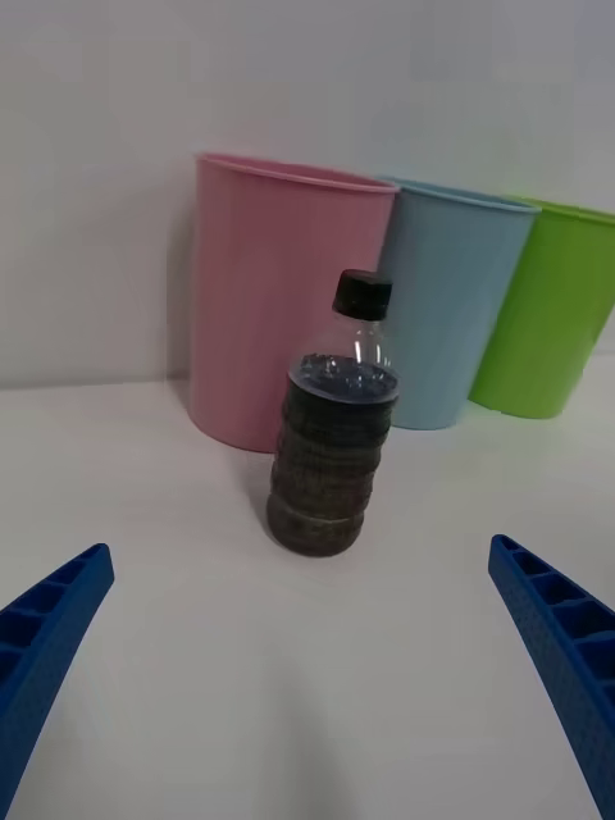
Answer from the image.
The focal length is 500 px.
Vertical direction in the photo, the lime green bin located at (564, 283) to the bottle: down.
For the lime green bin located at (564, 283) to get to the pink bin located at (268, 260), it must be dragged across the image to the left.
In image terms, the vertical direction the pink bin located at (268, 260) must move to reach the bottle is down.
